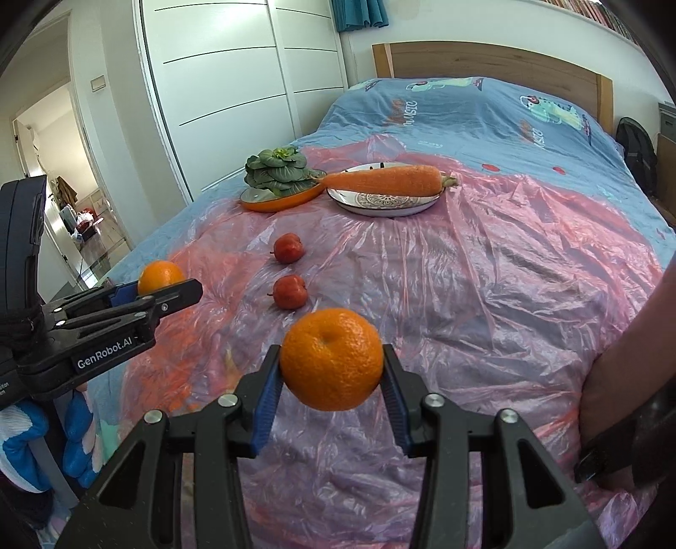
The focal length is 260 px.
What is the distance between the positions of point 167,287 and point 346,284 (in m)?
0.161

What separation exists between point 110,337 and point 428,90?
1.244m

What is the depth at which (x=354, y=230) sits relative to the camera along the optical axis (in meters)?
0.323

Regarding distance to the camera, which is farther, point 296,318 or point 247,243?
point 247,243

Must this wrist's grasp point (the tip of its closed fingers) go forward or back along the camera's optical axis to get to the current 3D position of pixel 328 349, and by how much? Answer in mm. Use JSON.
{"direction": "back", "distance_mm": 34}

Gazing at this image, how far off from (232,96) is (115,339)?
1198mm

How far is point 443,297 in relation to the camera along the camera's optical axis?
0.692ft

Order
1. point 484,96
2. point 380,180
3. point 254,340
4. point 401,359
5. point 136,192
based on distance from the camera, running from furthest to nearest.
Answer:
point 136,192, point 484,96, point 380,180, point 254,340, point 401,359

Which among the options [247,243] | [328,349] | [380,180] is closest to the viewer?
[328,349]

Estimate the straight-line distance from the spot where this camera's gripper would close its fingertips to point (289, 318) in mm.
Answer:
112

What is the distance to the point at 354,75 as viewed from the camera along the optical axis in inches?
55.82

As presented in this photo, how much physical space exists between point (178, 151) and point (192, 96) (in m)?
0.245

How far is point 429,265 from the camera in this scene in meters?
0.244

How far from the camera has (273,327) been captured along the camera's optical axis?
230 mm

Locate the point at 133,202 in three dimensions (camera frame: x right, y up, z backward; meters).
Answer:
(-1.112, 0.463, -1.110)

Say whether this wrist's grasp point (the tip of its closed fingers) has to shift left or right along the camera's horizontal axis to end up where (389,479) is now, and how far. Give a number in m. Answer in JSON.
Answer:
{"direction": "right", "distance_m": 0.035}

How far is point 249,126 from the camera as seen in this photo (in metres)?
1.011

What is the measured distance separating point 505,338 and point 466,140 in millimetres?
723

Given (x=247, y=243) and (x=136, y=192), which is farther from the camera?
(x=136, y=192)

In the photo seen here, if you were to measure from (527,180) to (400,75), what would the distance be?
145.4cm

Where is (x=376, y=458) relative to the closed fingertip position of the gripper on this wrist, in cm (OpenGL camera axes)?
(2.8, -7.3, -0.5)

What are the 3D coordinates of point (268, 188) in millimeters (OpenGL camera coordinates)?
(-120, 186, -476)

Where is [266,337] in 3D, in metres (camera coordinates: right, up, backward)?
(-0.057, -0.048, -0.224)

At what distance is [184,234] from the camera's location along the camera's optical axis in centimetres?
39.9

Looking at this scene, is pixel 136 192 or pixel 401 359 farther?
pixel 136 192

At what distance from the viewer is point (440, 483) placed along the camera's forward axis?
0.140 feet

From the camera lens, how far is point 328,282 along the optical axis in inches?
10.19
